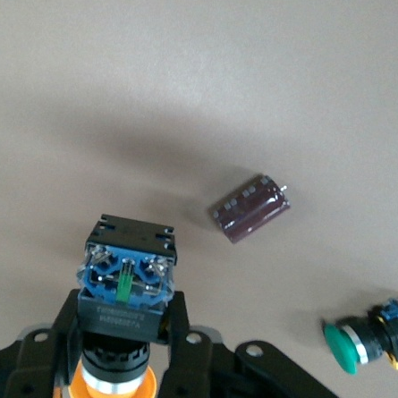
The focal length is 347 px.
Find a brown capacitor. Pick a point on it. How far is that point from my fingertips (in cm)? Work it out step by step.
Where the fingertips would meet: pixel (129, 310), depth: about 16.4 cm
Brown capacitor: pixel (251, 207), depth: about 25.0 cm
Ahead = object depth - fingertip depth = 25.0 - 16.4 = 8.6 cm
Right of the fingertips: about 8.3 cm
Down from the fingertips: about -4.3 cm
Straight-line distance = sqrt(ahead^2 + right^2 + down^2) = sqrt(8.6^2 + 8.3^2 + (-4.3)^2) = 12.7 cm
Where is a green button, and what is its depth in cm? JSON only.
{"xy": [377, 334], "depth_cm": 27.2}
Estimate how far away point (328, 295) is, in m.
0.288
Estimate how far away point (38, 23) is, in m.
0.254
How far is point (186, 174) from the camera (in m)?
0.272
